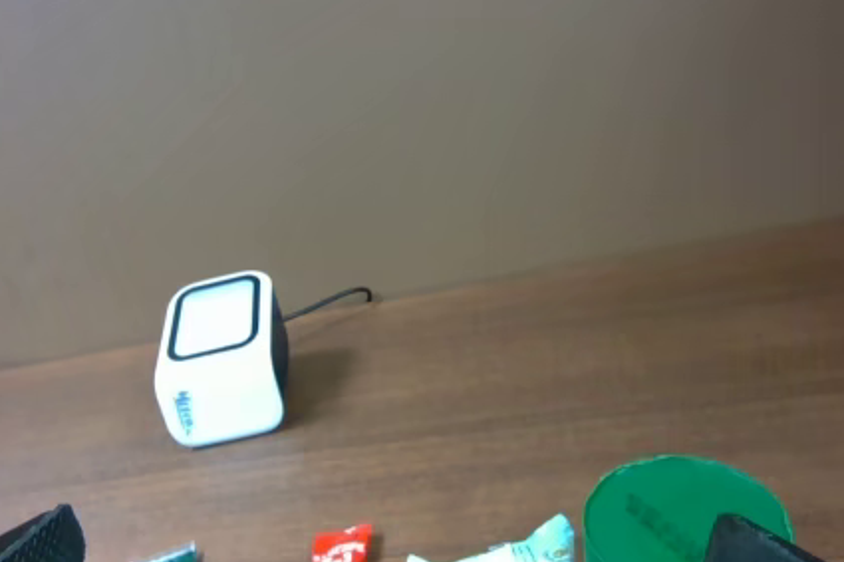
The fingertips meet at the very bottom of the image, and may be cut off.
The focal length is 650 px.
The horizontal offset in the image from the tool tip to the red Nescafe stick at (340, 549) is 2.9 centimetres left.
